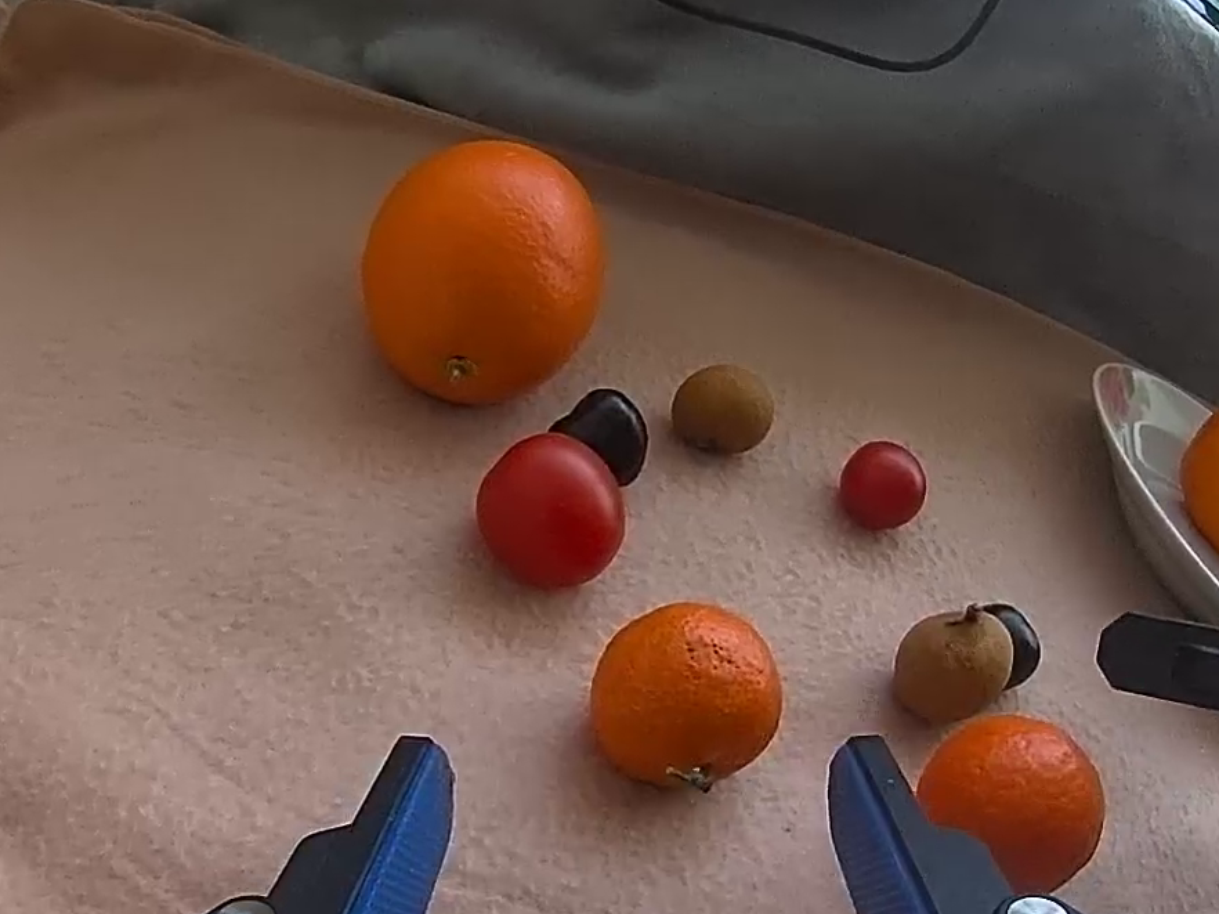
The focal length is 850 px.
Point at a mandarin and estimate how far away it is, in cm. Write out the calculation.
Location: (686, 690)
Opposite edges: (588, 696), (782, 696)
Span in pixels = 782 - 588 = 194 px
Actual span ~ 3.6 cm
Depth = focal length * actual span / span in pixels = 850 * 3.6 / 194 = 15.8 cm
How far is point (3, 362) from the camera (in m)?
0.17
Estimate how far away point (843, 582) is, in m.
0.22
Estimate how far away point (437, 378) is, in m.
0.20
